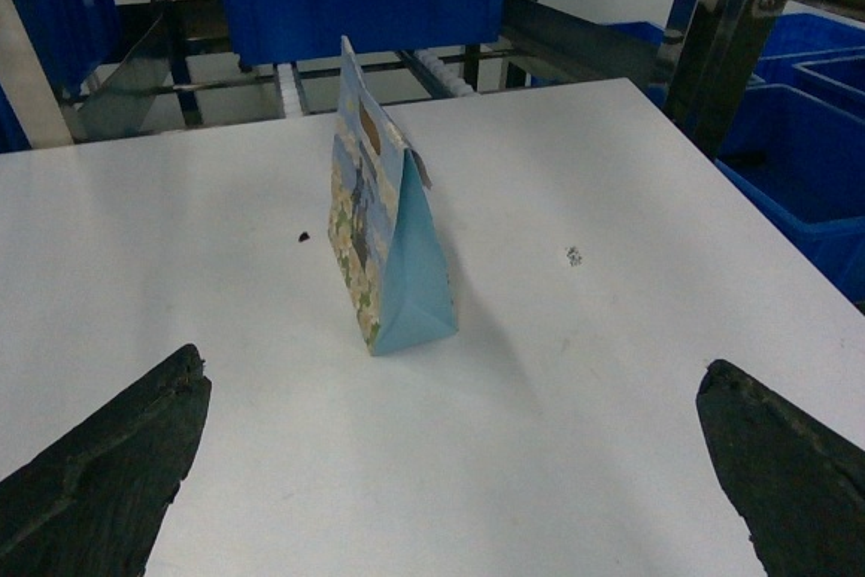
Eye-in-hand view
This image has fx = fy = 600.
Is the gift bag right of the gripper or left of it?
left
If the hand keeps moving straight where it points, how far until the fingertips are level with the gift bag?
about 0.195 metres
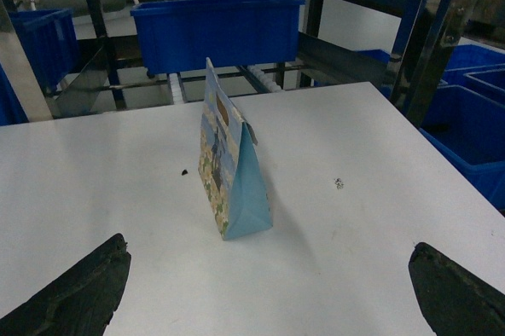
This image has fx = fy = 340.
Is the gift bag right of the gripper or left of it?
left
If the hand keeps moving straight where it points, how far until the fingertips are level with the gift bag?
about 0.212 metres
